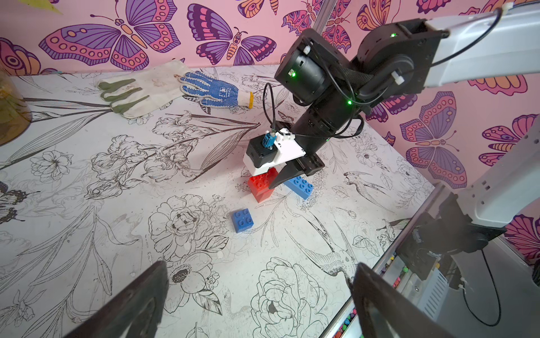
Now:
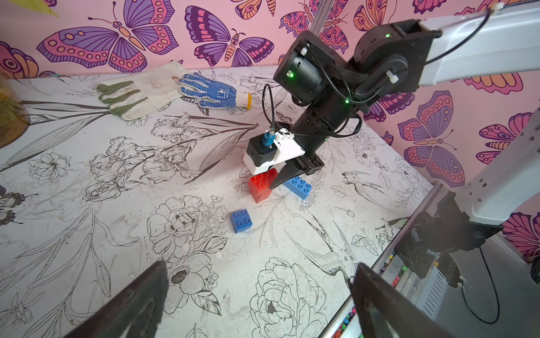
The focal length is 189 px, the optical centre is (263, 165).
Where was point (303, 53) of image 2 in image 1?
[306, 52]
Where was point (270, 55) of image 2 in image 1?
[272, 54]
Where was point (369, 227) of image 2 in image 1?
[370, 227]
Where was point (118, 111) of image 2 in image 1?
[120, 109]
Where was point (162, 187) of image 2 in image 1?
[163, 185]
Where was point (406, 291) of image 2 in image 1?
[407, 292]
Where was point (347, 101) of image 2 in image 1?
[349, 102]
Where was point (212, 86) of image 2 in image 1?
[214, 85]
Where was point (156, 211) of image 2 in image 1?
[157, 209]
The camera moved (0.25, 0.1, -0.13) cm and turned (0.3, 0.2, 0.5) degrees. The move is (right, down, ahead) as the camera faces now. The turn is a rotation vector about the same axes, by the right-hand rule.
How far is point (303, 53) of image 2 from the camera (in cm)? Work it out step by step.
Match in image 1: (306, 52)
Lens distortion: small, but non-square pixels can throw off triangulation
Depth by eye ≈ 23.9 cm
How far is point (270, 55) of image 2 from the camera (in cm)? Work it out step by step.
Match in image 1: (272, 54)
Lens distortion: small, but non-square pixels can throw off triangulation
Depth by eye ≈ 78.6 cm
